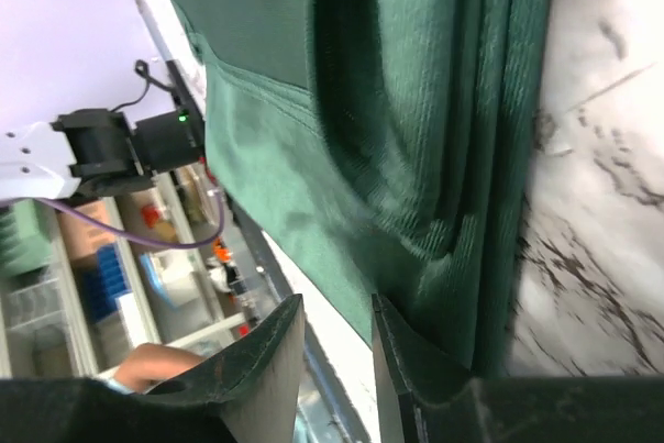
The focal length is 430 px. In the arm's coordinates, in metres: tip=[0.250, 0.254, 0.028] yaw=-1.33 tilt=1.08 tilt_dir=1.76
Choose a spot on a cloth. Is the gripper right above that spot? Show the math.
Cloth: pixel (369, 112)
Where the gripper would land: (364, 292)
Gap right in the image ≈ 0.010 m
Gap up in the image ≈ 0.076 m
Image right, in the arm's axes = (cos(yaw), sin(yaw)) = (cos(-1.33), sin(-1.33)) = (0.238, -0.971)
Image up, in the arm's axes = (-sin(yaw), cos(yaw)) = (0.971, 0.238)
Move = gap right × image right + gap up × image up = 0.010 × (0.238, -0.971) + 0.076 × (0.971, 0.238) = (0.076, 0.008) m
New position = tip + move = (0.250, 0.254) + (0.076, 0.008) = (0.326, 0.262) m
Distance to move = √(0.076² + 0.008²) = 0.076 m
Lined up (within 0.02 m)? 0.076 ≥ 0.02, so no
